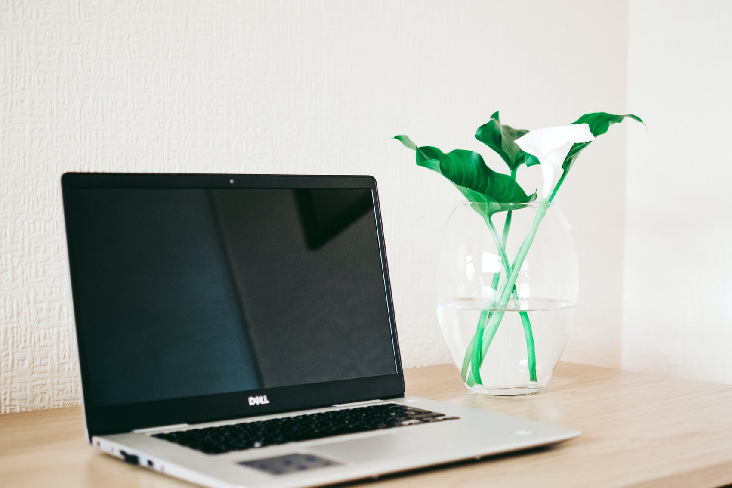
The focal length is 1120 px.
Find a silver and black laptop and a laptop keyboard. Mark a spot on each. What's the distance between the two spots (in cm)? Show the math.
Silver and black laptop: pixel (252, 335), depth: about 106.8 cm
Laptop keyboard: pixel (300, 427), depth: about 98.2 cm
Difference across the image: about 9.0 cm
Depth difference = 106.8 - 98.2 = 8.6 cm
Total distance = sqrt(difference across the image^2 + depth difference^2) = sqrt(9.0^2 + 8.6^2) = 12.4 cm
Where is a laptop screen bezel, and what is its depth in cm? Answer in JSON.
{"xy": [236, 398], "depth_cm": 103.5}
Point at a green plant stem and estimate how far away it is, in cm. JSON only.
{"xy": [487, 315], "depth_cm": 118.2}
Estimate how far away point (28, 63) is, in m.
1.129
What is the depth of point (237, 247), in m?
1.081
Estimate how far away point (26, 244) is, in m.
1.138
